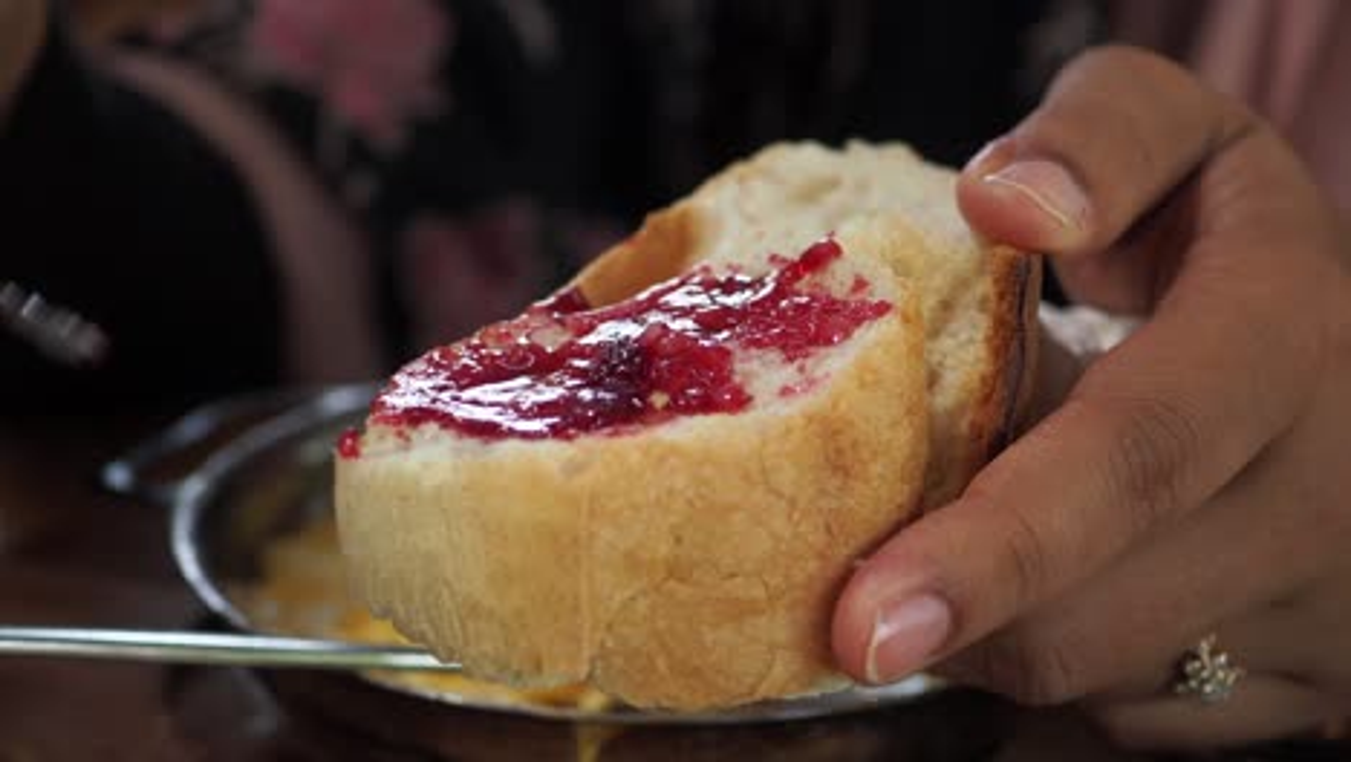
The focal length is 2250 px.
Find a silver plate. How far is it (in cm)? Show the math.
Pixel: (301, 495)
Edges: (134, 454), (936, 691)
Apparent size = sqrt((936 - 134)**2 + (691 - 454)**2) = 836 px
Actual size ~ 16.6 cm
Depth = focal length * actual size / apparent size = 2250 * 16.6 / 836 = 44.7 cm
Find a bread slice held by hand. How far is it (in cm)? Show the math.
Pixel: (694, 434)
Edges: (394, 619), (1017, 255)
Apparent size = sqrt((1017 - 394)**2 + (619 - 255)**2) = 722 px
Actual size ~ 9.2 cm
Depth = focal length * actual size / apparent size = 2250 * 9.2 / 722 = 28.7 cm
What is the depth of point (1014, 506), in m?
0.286
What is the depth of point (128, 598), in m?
0.411
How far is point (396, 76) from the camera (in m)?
0.571
